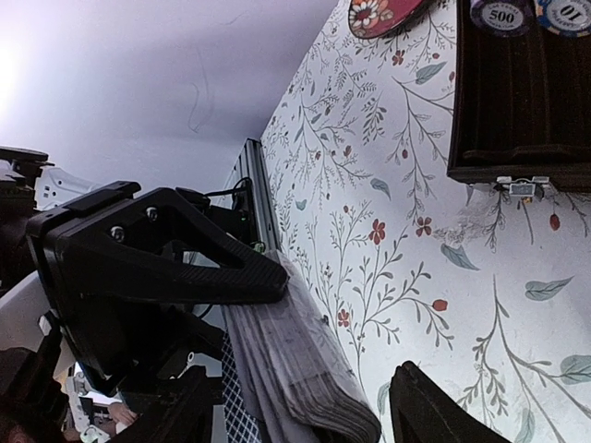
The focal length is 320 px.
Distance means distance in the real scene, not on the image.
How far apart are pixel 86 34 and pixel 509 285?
2.124 ft

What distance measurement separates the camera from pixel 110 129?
0.542 meters

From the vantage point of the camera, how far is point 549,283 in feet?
0.382

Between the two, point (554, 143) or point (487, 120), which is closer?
point (554, 143)

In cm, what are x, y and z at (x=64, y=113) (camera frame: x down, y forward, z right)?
(-21.1, 48.5, -46.5)

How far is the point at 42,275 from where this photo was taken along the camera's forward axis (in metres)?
0.097

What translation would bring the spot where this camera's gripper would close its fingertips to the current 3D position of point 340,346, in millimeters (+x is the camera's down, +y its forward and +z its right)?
(52, 151, 34)

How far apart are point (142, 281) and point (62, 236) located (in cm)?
3.4

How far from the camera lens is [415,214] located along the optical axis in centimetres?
20.9

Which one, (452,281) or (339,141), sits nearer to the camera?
(452,281)

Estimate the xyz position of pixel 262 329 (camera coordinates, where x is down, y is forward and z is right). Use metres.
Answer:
(0.034, 0.094, -0.011)

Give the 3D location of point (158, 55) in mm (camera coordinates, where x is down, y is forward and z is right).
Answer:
(-287, 463, -243)

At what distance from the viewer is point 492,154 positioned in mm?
128

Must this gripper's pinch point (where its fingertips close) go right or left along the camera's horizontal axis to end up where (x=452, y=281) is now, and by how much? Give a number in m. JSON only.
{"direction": "right", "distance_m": 0.092}

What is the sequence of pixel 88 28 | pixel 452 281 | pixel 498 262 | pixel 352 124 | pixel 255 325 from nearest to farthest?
pixel 255 325
pixel 498 262
pixel 452 281
pixel 352 124
pixel 88 28

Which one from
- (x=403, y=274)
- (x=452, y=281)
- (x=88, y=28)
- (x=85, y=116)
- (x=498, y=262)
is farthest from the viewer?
(x=85, y=116)

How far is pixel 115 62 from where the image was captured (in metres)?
0.449

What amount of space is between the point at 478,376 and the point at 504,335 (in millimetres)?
27

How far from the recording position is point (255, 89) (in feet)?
1.800

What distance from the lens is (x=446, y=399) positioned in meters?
0.065

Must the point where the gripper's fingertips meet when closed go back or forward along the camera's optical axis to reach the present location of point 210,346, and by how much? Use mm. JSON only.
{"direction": "forward", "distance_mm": 56}

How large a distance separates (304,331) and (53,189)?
440 mm

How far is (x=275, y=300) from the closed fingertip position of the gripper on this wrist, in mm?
28

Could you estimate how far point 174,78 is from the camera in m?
0.502

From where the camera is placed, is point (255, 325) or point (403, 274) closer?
point (255, 325)

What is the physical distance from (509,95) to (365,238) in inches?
6.05

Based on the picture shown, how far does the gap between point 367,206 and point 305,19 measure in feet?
1.293
